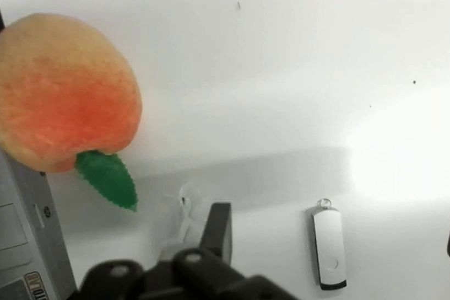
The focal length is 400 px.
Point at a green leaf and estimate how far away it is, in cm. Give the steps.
Pixel: (107, 178)
Endpoints: (97, 191), (124, 165)
Size in pixels = √((124 − 97)² + (191 − 165)²) = 37 px
True size ≈ 2.0 cm
Distance = focal length × true size ÷ size in pixels = 400 × 2.0 ÷ 37 = 21.6 cm
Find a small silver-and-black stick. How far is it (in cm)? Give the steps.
Pixel: (330, 251)
Endpoints: (323, 199), (333, 289)
Size in pixels = √((333 − 323)² + (289 − 199)²) = 91 px
True size ≈ 6.1 cm
Distance = focal length × true size ÷ size in pixels = 400 × 6.1 ÷ 91 = 26.8 cm
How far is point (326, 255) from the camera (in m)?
0.267
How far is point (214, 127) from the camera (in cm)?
24.9
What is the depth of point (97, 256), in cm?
26.2
